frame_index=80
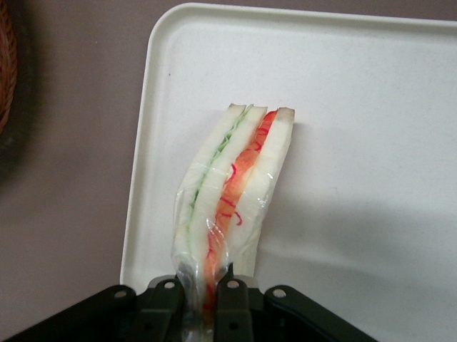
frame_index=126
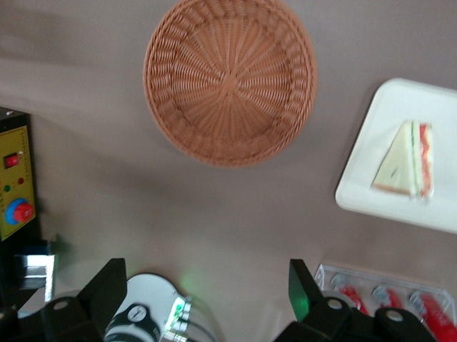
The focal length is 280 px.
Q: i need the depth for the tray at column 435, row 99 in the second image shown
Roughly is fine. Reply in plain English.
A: The scene depth at the tray at column 435, row 99 in the second image shown is 495 millimeters.
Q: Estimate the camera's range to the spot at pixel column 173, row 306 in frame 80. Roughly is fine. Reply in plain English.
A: The camera is separated from the spot at pixel column 173, row 306 in frame 80 by 101 millimeters.
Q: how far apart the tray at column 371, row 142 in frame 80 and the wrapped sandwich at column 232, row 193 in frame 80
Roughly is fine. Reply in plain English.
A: The estimated distance from the wrapped sandwich at column 232, row 193 in frame 80 to the tray at column 371, row 142 in frame 80 is 115 millimeters.
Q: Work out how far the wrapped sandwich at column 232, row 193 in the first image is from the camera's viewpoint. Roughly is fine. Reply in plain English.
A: The depth of the wrapped sandwich at column 232, row 193 in the first image is 153 millimeters.
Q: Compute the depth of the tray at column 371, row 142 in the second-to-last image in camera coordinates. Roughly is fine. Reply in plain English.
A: In camera coordinates, the tray at column 371, row 142 in the second-to-last image has a depth of 199 millimeters.
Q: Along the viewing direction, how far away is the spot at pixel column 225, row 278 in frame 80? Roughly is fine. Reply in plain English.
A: In camera coordinates, the spot at pixel column 225, row 278 in frame 80 has a depth of 125 millimeters.
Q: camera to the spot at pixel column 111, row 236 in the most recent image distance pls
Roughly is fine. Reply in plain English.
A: Seen from the camera, the spot at pixel column 111, row 236 in the most recent image lies at a depth of 688 millimeters.
